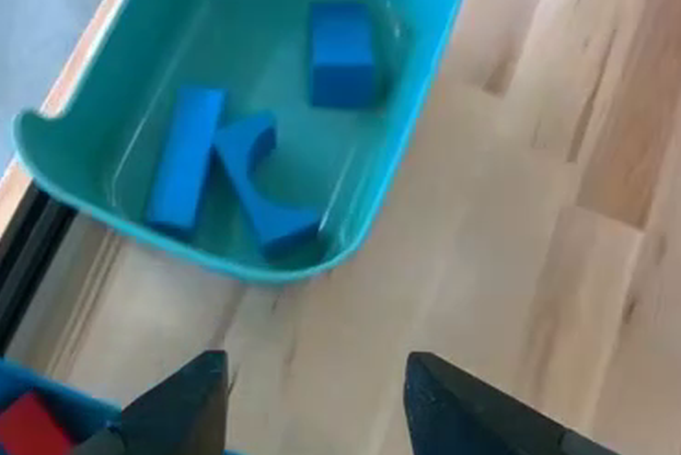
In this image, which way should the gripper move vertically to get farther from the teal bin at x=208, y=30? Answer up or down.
down
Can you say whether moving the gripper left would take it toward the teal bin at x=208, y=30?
yes
